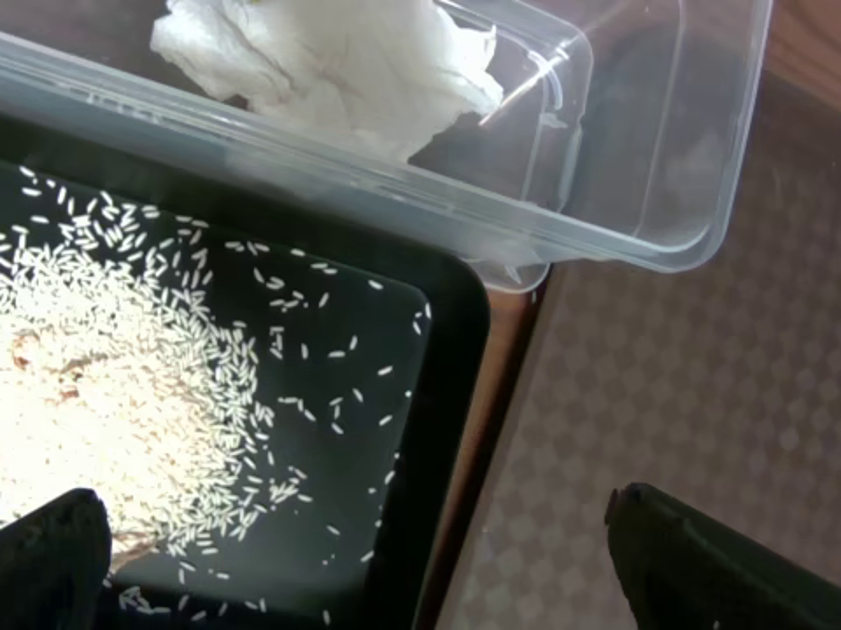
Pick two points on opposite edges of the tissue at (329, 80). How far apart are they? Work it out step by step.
Real span ≈ 12.9 cm
Endpoints: (195, 80), (494, 80)
Span in the image = 494 - 195 = 299 px
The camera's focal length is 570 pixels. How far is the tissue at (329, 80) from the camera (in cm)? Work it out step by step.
Depth = focal length × real span / span in the image = 570 × 12.9 / 299 = 24.6 cm
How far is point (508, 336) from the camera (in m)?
0.279
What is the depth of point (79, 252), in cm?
23.6
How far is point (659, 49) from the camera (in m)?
0.229
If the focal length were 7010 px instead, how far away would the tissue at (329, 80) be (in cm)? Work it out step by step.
Depth = focal length × real span / span in the image = 7010 × 12.9 / 299 = 302.4 cm
